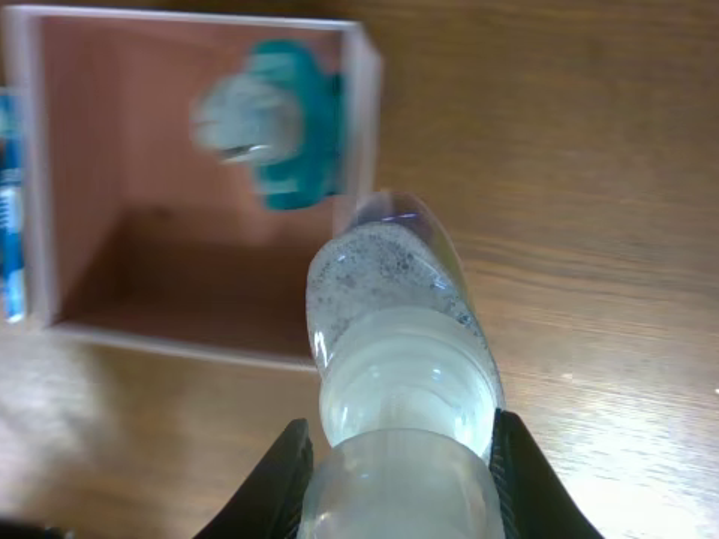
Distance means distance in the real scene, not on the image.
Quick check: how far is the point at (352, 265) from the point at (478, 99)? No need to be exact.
Approx. 242 millimeters
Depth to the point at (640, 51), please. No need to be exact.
Approx. 301 millimeters
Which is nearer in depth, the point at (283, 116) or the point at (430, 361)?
The point at (430, 361)
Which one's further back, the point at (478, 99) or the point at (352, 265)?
The point at (478, 99)
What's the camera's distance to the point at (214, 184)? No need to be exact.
Approx. 371 millimeters
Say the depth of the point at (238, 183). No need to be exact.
Approx. 367 millimeters
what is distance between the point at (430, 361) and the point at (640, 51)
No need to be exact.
Approx. 305 millimeters
